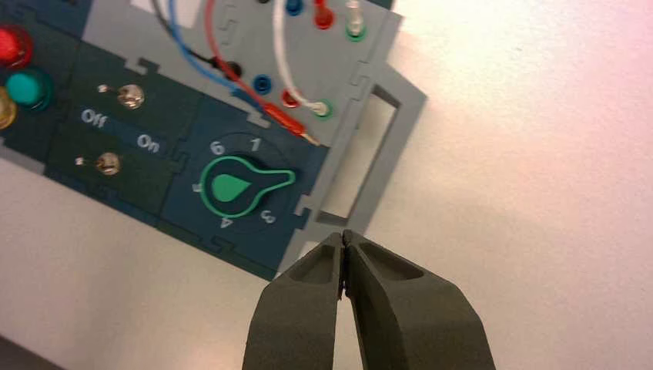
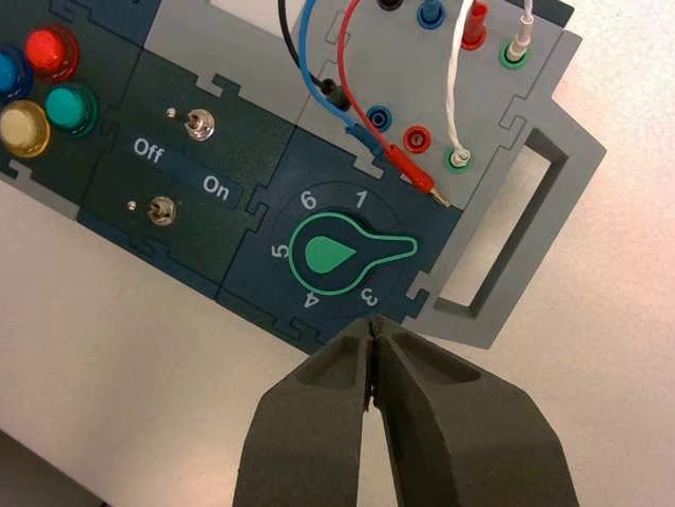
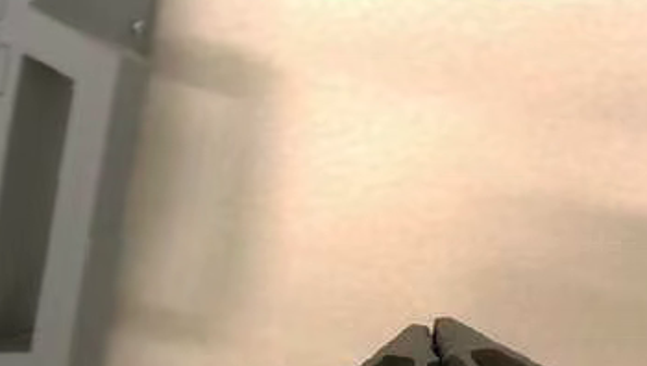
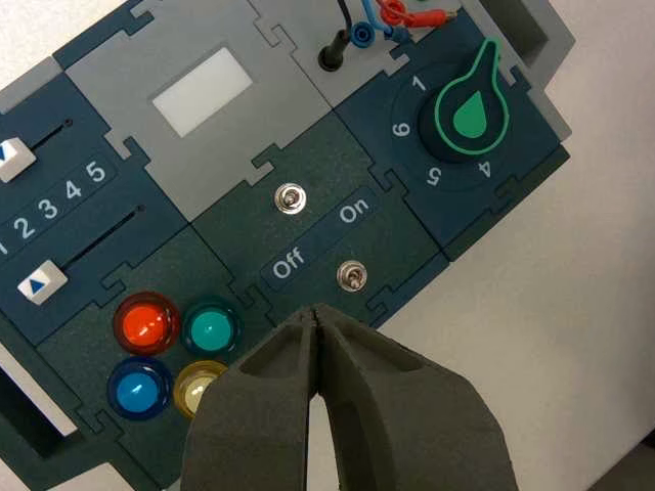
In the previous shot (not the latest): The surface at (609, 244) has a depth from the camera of 29 cm.
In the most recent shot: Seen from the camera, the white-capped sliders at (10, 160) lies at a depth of 19 cm.
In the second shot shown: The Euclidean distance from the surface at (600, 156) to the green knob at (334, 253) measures 14 cm.
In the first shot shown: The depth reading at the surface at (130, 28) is 23 cm.
